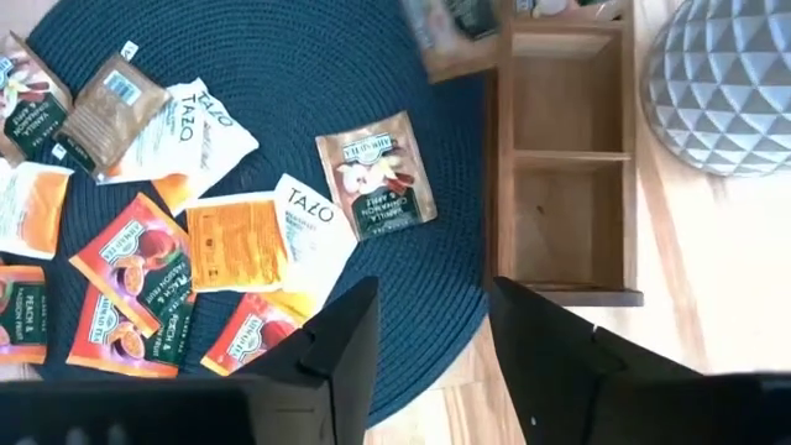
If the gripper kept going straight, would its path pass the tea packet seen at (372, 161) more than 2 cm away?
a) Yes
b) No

a

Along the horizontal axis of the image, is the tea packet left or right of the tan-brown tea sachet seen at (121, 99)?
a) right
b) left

a

